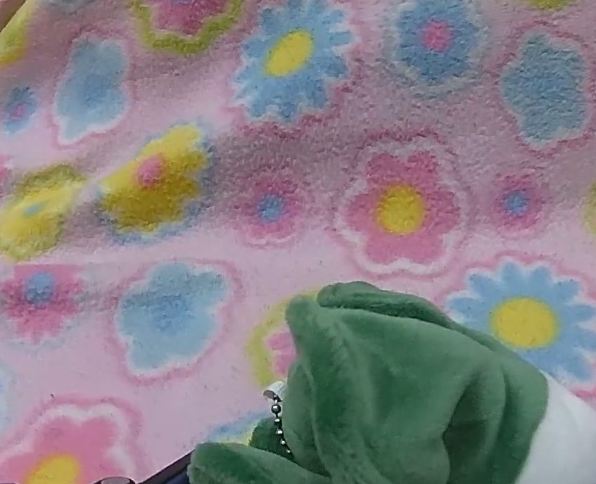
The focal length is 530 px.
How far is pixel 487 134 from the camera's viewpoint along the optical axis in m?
0.23

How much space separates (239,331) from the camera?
0.20 m

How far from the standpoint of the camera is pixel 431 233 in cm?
22.9

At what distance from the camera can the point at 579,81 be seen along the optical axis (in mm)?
220

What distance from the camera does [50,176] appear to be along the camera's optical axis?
258 millimetres

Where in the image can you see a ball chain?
(280,425)

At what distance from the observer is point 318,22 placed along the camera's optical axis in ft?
0.80

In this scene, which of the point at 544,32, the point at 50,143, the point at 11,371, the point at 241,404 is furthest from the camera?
the point at 50,143

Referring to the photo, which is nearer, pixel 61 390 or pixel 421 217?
pixel 61 390

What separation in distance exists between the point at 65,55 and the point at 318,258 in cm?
19.4

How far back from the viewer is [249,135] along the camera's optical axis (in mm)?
237

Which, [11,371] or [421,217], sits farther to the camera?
[421,217]

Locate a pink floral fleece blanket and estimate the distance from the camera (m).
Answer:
(400, 80), 0.233 m

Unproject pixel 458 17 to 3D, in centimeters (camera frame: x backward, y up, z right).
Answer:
(-22.7, 11.0, 7.0)

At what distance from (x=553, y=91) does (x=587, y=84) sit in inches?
0.75

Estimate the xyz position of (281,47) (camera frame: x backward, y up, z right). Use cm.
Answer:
(-24.7, 9.6, -1.1)

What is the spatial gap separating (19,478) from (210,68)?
20.4 centimetres

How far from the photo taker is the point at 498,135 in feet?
0.75

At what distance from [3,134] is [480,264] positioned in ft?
0.93
